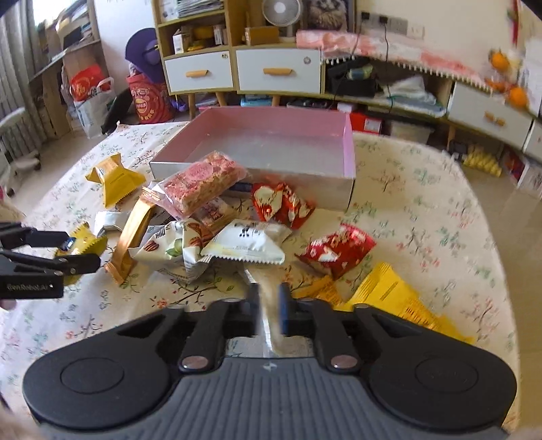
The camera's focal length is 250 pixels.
What is the distance between the camera and point x=364, y=119?
roughly 0.952 m
camera to point x=378, y=309 distance pls
roughly 0.084 m
Distance of point x=226, y=401 from the lens?
roughly 0.043 m
which is nearer, point x=404, y=198 or point x=102, y=275
point x=102, y=275
At what distance from the camera does point x=344, y=38 appear?
roughly 0.757 m
Judging from the image, how far is point x=226, y=401 from point x=404, y=198?
roughly 0.316 m
In the actual world, point x=344, y=38 is how far from point x=102, y=275?
roughly 1.083 m
